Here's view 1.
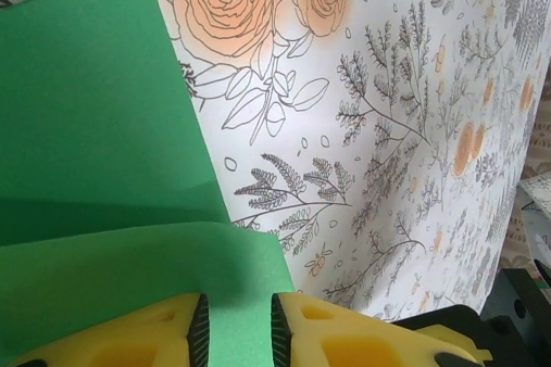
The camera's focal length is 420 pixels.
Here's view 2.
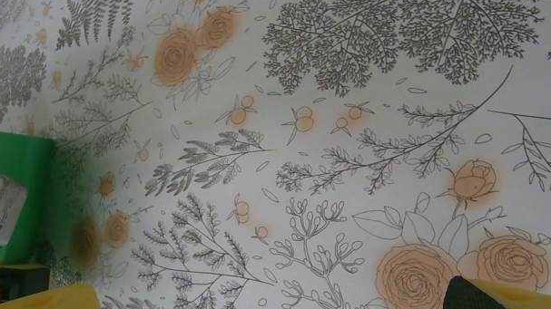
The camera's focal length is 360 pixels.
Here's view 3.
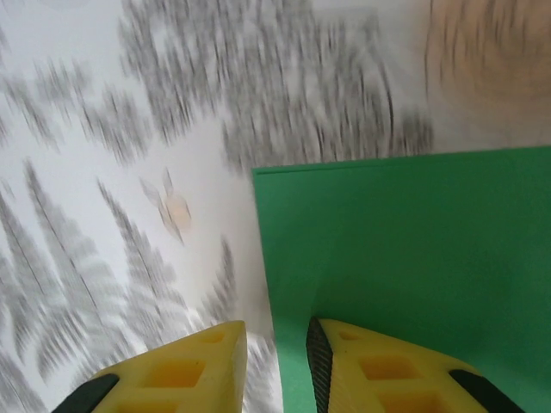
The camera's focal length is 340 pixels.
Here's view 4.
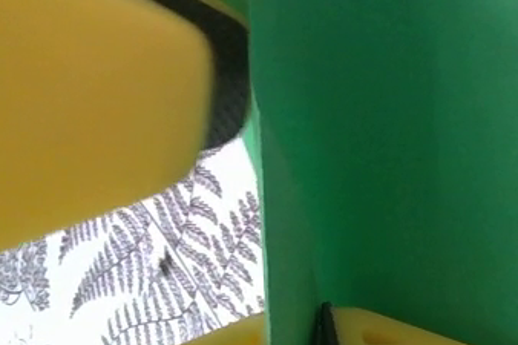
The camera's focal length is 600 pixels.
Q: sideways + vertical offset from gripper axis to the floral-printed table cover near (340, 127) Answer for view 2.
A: Just 3.9 cm to the right and 0.6 cm up.
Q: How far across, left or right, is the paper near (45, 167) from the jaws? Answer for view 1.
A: Best guess: 3.3 cm to the left.
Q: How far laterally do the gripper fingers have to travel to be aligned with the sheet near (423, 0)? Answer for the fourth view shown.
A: It's 1.7 cm to the right.
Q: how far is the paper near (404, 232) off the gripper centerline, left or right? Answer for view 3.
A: About 2.8 cm to the right.
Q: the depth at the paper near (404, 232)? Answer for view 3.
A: That's 7.6 cm.
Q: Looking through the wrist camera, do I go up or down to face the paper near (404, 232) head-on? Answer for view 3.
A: Up.
